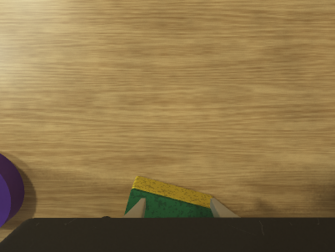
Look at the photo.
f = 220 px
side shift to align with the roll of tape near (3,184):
Left by 0.192 metres.
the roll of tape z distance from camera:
0.245 metres.
